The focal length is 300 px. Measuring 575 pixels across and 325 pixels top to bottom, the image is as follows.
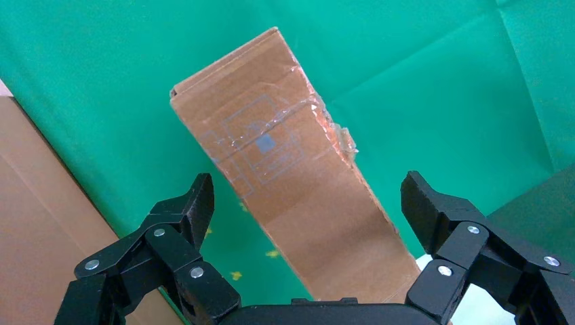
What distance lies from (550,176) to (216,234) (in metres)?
0.517

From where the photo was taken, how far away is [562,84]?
0.426 m

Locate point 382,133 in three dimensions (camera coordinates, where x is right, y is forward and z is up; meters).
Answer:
(0.123, 0.386, 0.043)

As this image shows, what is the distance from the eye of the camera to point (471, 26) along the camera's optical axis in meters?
0.378

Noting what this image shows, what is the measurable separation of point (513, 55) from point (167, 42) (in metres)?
0.446

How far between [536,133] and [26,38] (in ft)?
2.118

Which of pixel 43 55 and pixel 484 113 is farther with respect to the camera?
pixel 484 113

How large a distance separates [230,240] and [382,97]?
0.877 feet

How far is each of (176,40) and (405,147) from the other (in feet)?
1.015

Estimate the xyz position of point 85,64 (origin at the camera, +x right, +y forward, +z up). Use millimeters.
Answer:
(-208, 299, 104)

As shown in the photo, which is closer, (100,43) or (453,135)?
(100,43)

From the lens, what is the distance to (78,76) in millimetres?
301

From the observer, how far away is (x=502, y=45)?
393 mm

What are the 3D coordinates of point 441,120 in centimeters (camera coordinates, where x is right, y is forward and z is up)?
(20.8, 39.9, 6.2)

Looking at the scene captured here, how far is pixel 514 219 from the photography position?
1.540 feet

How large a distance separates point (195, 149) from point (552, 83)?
507mm

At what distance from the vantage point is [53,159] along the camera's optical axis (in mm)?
304

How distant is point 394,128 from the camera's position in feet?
1.272

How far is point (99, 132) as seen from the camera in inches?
12.47

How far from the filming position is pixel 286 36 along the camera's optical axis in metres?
0.334
